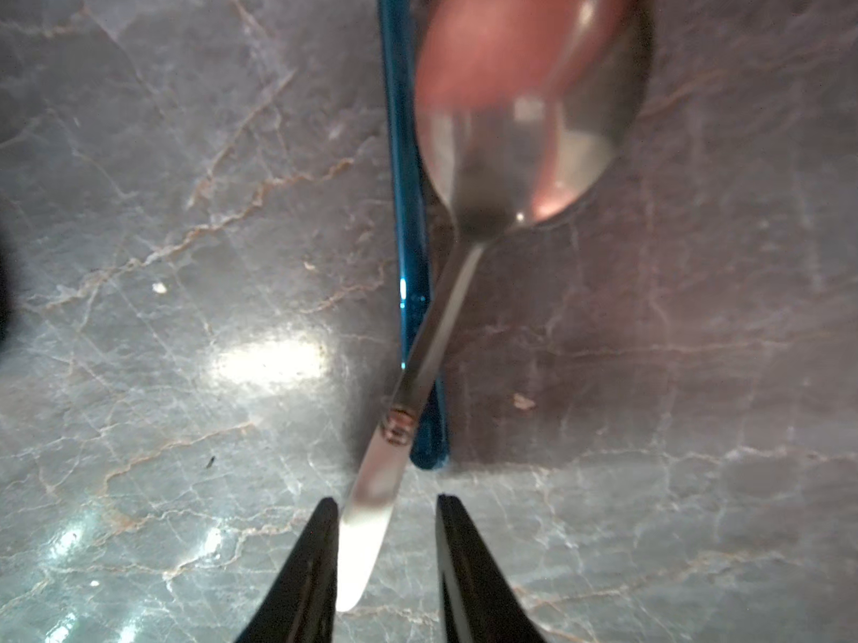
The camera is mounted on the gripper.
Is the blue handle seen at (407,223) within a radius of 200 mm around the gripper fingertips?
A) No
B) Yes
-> B
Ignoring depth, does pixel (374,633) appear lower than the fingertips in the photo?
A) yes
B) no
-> A
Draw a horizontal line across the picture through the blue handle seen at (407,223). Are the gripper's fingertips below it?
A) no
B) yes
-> B
